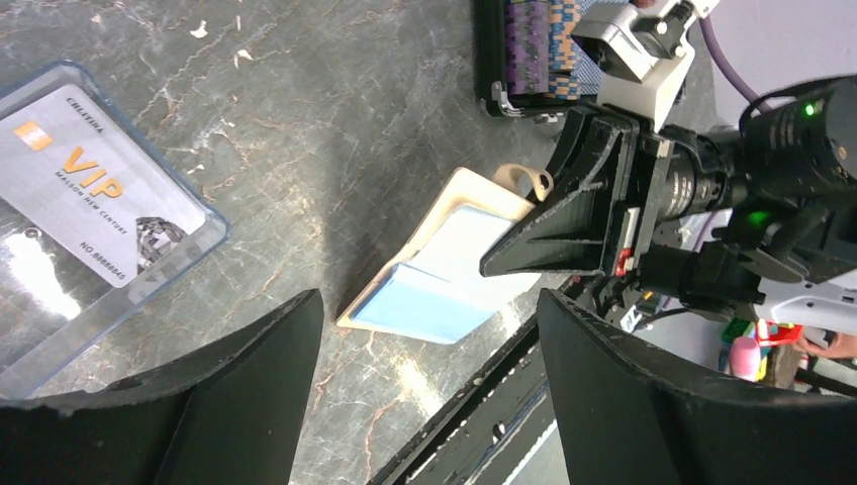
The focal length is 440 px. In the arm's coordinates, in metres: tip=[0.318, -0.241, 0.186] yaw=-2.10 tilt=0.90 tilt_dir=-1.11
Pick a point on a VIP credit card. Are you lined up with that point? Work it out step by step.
VIP credit card: at (84, 184)
Where the gripper would land, going straight down: (281, 237)
Gap right in the picture ≈ -0.100 m
Gap up in the picture ≈ 0.038 m
Picture right, in the arm's axes = (cos(yaw), sin(yaw)) = (cos(-2.10), sin(-2.10)) = (-0.505, -0.863)
Picture up, in the arm's axes = (-sin(yaw), cos(yaw)) = (0.863, -0.505)
Move = gap right · picture right + gap up · picture up = -0.100 · (-0.505, -0.863) + 0.038 · (0.863, -0.505) = (0.083, 0.067) m
Goal = tip + move = (0.318, -0.241) + (0.083, 0.067) = (0.401, -0.174) m
Distance to move = √(0.083² + 0.067²) = 0.107 m
Lined up (within 0.02 m)? 0.107 ≥ 0.02, so no
